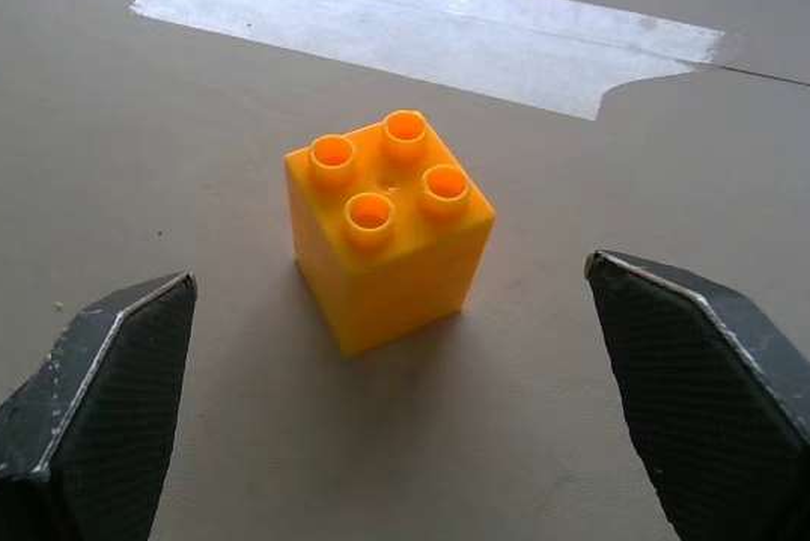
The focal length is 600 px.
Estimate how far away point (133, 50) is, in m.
0.217
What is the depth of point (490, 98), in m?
0.202
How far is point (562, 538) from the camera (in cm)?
11.8
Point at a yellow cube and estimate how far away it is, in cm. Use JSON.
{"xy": [392, 222], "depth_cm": 11.5}
